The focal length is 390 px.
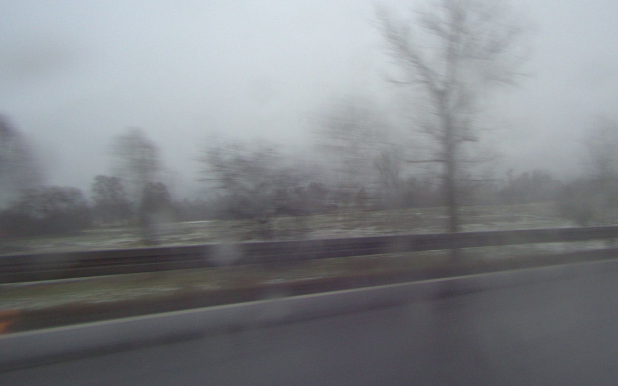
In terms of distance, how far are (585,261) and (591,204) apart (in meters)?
13.3

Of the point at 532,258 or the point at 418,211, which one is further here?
the point at 418,211

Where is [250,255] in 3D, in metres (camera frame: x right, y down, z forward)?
(-0.84, 0.87, 5.73)

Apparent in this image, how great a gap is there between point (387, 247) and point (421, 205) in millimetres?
6814

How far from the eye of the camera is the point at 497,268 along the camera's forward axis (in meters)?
7.37

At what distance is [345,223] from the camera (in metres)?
15.2

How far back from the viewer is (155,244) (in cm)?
520

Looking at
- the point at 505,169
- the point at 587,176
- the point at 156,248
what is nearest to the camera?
the point at 156,248

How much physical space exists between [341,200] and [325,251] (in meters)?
7.74

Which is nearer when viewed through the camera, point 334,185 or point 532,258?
point 532,258

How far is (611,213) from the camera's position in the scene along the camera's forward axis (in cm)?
1832

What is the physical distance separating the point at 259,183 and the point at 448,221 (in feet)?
53.2

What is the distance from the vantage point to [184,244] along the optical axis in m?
5.32

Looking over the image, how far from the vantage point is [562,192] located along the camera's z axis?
135ft

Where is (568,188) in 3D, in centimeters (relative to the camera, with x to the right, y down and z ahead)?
(2849, -47, 4065)

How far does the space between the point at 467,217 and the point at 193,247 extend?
27.0 m

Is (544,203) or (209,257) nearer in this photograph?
(209,257)

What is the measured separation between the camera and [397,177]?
15.1 meters

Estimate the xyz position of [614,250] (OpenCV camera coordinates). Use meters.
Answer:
(8.44, 1.52, 10.15)

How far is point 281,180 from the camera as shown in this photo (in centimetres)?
3289

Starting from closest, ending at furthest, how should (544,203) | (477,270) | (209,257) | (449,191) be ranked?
(209,257), (477,270), (544,203), (449,191)

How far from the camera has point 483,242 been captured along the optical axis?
25.6 ft

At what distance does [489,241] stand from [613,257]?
3565 mm
